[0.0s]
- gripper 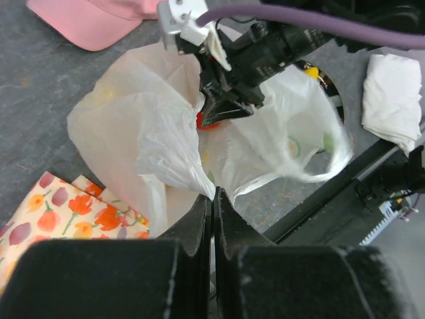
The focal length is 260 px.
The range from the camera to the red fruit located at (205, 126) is 363 mm.
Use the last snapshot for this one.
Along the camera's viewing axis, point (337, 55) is 677 mm out.
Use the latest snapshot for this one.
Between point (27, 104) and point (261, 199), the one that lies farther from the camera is point (261, 199).
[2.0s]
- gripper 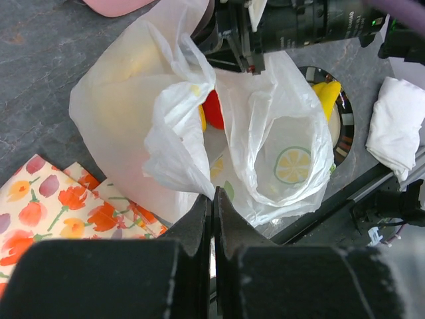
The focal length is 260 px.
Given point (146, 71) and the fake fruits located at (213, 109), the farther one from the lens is the fake fruits located at (213, 109).
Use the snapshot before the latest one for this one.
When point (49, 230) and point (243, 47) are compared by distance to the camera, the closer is point (243, 47).
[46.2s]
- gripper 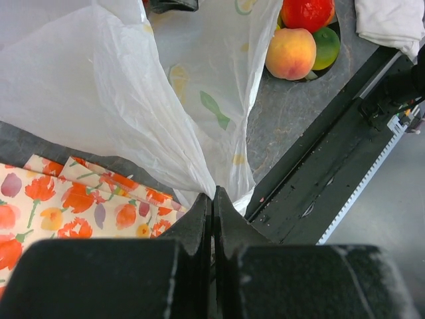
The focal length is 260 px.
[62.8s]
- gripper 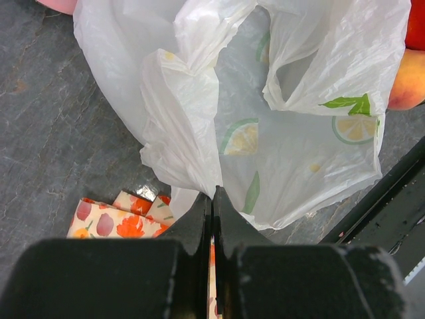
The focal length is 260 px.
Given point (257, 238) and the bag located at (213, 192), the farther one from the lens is the bag located at (213, 192).
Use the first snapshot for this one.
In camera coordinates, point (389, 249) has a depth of 589 mm.
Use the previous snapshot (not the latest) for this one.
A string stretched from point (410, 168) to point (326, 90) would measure 252 mm.
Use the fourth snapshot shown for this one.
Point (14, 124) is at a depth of 321 mm.
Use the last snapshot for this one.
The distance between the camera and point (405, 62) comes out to 314 mm.
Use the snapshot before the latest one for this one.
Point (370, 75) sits 559 mm from the camera.
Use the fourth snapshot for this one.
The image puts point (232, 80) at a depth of 357 mm.
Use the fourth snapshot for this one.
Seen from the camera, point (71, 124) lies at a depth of 332 mm.
